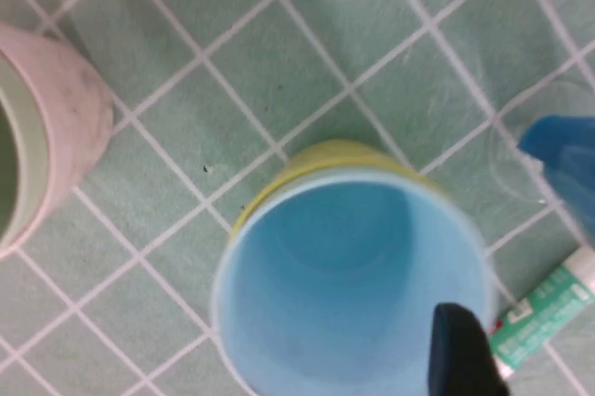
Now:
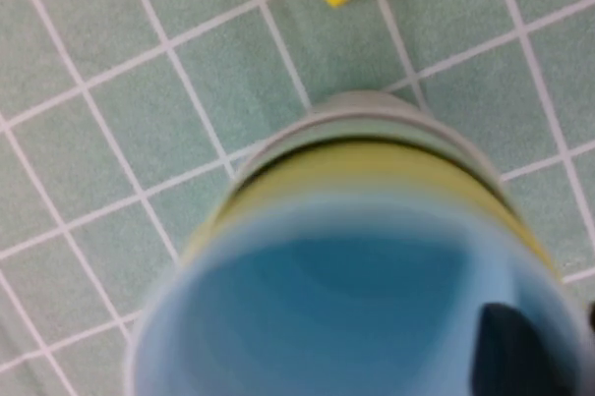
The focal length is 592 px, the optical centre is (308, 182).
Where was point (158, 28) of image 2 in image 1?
out of view
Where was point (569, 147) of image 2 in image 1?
[205, 51]
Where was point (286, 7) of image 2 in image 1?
out of view
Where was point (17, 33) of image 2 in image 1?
out of view
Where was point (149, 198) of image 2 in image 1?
out of view
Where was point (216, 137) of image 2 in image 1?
out of view
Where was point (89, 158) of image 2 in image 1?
out of view
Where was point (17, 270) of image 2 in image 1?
out of view
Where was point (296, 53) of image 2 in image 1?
out of view
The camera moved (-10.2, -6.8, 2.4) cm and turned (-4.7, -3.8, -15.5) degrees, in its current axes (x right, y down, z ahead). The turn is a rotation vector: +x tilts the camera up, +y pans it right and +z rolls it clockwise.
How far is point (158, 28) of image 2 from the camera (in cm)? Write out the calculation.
Same point in image 1: out of view, so can't triangulate
Estimated depth ≈ 22.3 cm
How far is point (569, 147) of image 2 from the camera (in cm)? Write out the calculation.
Same point in image 1: (205, 51)
Lens distortion: small
Without the rotation = (205, 51) rotated by (4.7, 3.8, 15.5) degrees = (288, -17)
Parallax in x = 288 - 569 = -281 px
Pixels from centre = 288 - 308 = -20 px
Depth = (focal length · move right - pixels from centre · move ahead) / parallax = (592 · (-10.2) - (-20) · 2.4) / (-281) = (-6038.4 - (-48)) / (-281) = -5990.4 / (-281) = 21.3 cm
